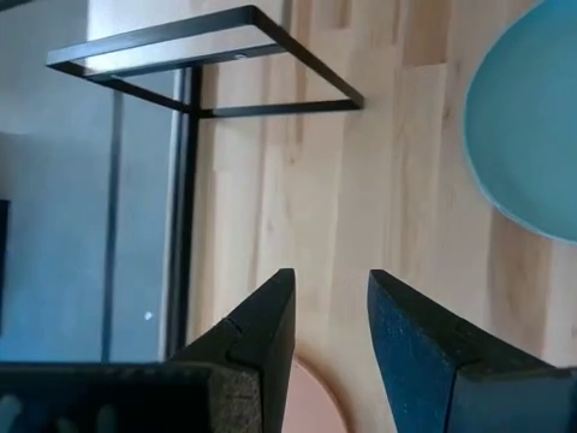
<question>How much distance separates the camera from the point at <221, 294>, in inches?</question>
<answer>I'd say 17.7 in.</answer>
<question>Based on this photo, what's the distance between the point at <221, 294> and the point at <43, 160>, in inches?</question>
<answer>Around 87.5 in, point to point.</answer>
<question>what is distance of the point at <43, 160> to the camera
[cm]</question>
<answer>It's about 221.0 cm away.</answer>
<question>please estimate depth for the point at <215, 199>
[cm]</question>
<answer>Estimated at 45.5 cm.</answer>
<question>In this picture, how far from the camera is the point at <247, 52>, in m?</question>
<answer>Somewhere near 0.255 m.</answer>
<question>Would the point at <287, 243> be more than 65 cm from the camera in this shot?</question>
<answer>no</answer>
